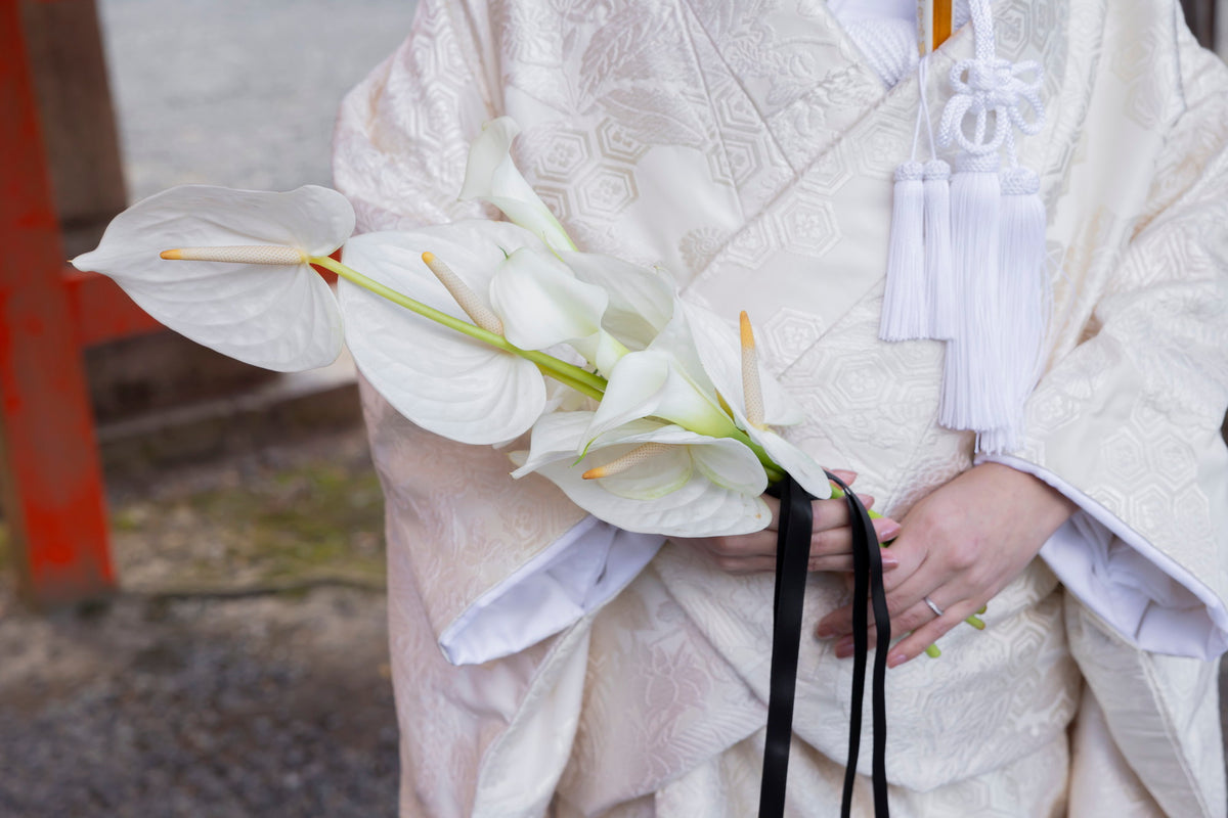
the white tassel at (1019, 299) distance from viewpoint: 123.6 cm.
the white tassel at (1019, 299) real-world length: 18.5 cm.
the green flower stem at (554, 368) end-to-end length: 44.2 cm.
